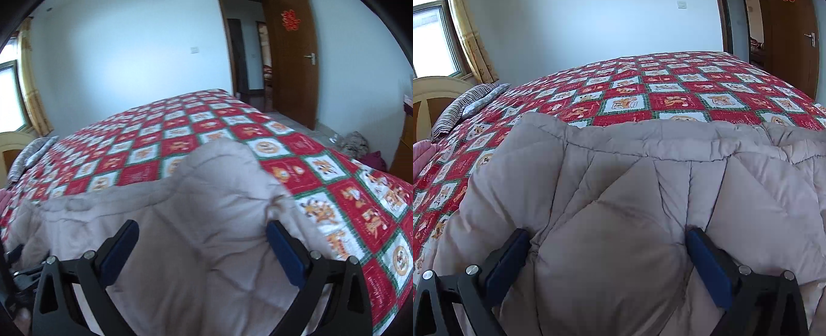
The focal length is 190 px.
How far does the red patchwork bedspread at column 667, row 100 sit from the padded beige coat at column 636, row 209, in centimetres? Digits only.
28.5
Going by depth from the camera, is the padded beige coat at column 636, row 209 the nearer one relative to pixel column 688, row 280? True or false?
false
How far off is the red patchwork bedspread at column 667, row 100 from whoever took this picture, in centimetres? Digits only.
33.1
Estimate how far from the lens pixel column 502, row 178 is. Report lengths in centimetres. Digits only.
10.3
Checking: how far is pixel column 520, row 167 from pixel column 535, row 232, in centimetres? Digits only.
4.3
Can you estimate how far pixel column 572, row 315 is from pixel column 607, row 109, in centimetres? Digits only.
32.1
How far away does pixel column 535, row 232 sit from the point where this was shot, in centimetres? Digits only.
10.3
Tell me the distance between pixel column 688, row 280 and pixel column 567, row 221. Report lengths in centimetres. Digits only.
7.6
